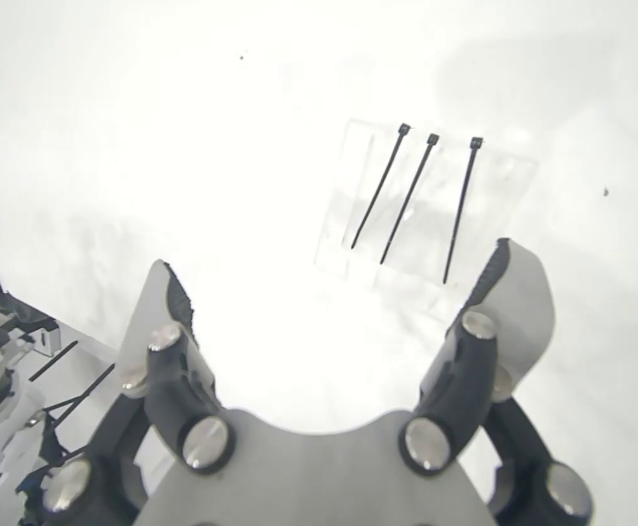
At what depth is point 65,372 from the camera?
2301mm

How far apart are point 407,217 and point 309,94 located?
0.11 m

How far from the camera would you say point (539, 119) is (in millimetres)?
144

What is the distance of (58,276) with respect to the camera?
44.1 cm

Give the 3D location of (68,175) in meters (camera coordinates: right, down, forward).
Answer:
(-0.301, -0.108, 0.348)

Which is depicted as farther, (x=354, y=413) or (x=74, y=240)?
(x=74, y=240)

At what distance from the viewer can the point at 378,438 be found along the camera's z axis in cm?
6.8

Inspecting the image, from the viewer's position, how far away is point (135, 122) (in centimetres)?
27.1

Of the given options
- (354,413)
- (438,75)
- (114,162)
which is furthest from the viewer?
(114,162)

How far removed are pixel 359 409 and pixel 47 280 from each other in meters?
0.52

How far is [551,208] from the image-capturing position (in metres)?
0.16

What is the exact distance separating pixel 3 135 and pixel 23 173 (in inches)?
2.15

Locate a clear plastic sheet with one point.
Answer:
[508,180]

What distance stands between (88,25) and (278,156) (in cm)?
23.3

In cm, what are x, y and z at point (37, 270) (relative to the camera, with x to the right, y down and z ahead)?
(-44.7, 1.0, 46.8)

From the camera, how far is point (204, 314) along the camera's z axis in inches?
12.54

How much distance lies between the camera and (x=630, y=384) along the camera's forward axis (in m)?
0.17

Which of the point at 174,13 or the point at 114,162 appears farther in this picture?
the point at 114,162
